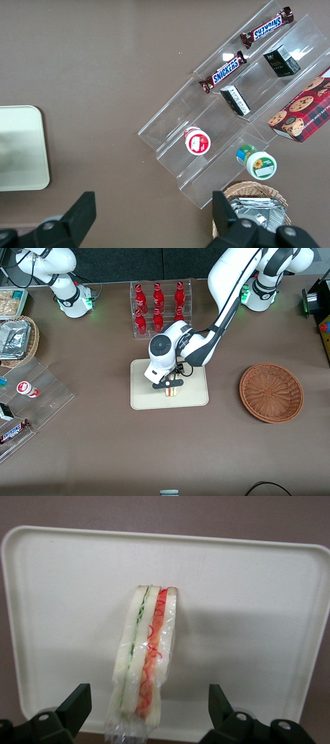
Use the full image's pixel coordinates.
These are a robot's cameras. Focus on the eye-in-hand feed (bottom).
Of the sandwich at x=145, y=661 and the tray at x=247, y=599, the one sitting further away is the tray.
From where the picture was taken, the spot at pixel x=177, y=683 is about 26.4 cm away.
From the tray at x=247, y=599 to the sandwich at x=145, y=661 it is 14.5 cm.
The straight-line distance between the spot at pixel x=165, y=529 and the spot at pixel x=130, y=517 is 4.1 cm.
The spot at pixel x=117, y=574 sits 23.4 cm from the camera.
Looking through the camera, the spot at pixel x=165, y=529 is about 22.1 cm away.
